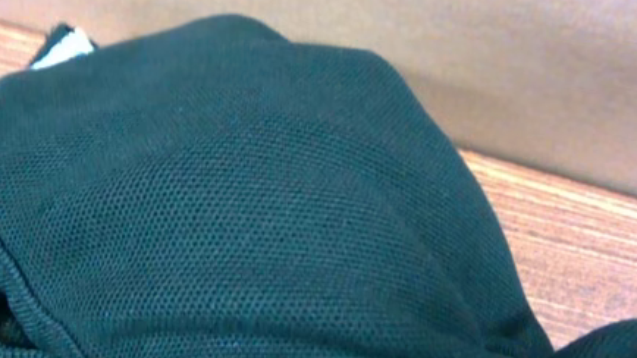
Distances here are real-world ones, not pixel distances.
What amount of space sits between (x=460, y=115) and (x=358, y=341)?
19.9cm

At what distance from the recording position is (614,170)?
10.14 inches

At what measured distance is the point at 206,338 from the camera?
0.07 meters

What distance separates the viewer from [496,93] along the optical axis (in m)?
0.23

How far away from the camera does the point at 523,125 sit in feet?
0.81

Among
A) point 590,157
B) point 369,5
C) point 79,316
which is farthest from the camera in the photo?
point 590,157

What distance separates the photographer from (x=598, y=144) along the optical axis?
0.24m

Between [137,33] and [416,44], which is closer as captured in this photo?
[416,44]

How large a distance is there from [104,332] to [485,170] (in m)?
0.24

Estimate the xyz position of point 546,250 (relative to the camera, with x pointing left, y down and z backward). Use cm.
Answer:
(-11.4, 3.6, -25.2)

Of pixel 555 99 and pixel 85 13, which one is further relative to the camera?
pixel 85 13

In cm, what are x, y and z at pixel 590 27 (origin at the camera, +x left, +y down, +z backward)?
(-9.8, -5.5, -18.9)

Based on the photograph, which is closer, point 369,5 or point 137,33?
point 369,5

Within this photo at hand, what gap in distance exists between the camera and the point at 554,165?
266 mm

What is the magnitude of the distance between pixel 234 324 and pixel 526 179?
23.6 centimetres

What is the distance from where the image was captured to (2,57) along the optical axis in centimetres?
28.1

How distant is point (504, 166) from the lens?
0.894 ft

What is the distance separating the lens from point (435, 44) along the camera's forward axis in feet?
0.71

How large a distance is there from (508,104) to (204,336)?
0.21 m

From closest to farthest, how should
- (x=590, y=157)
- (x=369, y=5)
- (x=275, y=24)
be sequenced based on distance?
(x=369, y=5) → (x=275, y=24) → (x=590, y=157)

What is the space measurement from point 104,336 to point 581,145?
24.2 centimetres

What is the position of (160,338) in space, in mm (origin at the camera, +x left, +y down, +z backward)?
(25, 25, -70)
